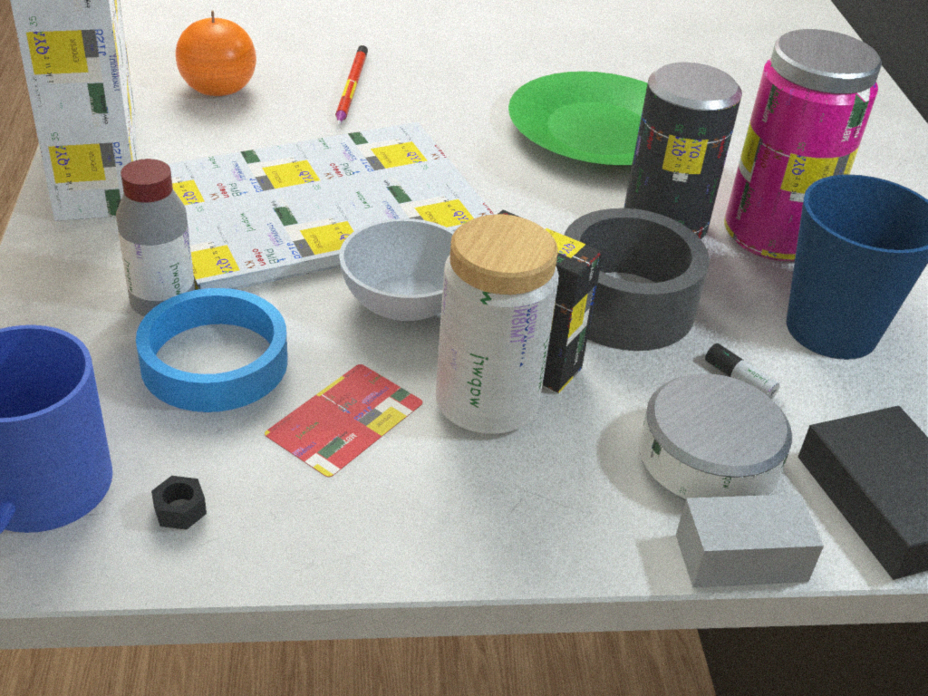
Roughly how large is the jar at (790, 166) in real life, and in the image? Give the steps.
Real span ≈ 16.5 cm
Edge pixels: (761, 256), (836, 32)
Span in pixels = √((836 − 761)² + (256 − 32)²) = 236 px
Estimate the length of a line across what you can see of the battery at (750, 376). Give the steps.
Real span ≈ 5.2 cm
Edge pixels: (708, 349), (776, 393)
Span in pixels = √((776 − 708)² + (393 − 349)²) = 81 px
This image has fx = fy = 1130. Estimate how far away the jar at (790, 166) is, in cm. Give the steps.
Distance from the camera = focal length × real span / span in pixels = 1130 × 16.5 / 236 = 79.0 cm
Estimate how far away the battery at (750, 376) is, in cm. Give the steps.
Distance from the camera = focal length × real span / span in pixels = 1130 × 5.2 / 81 = 72.5 cm
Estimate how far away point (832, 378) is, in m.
0.74
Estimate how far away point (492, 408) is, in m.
0.66
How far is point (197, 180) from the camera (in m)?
0.85
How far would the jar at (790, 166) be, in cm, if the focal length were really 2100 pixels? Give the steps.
Distance from the camera = focal length × real span / span in pixels = 2100 × 16.5 / 236 = 146.8 cm
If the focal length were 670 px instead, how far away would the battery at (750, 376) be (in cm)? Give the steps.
Distance from the camera = focal length × real span / span in pixels = 670 × 5.2 / 81 = 43.0 cm
